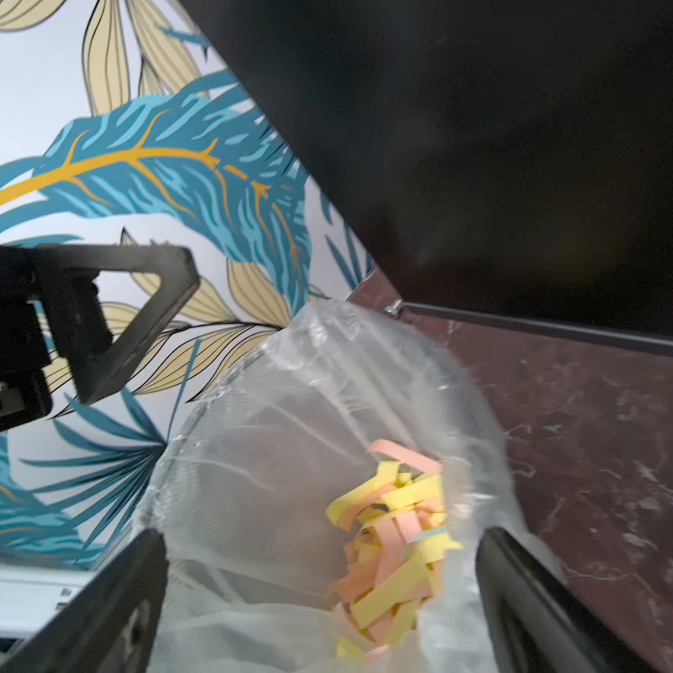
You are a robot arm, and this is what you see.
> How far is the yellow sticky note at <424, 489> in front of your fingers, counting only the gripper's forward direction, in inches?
8 in.
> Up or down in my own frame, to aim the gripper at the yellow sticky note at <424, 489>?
Down.
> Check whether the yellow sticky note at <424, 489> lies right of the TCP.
Yes.
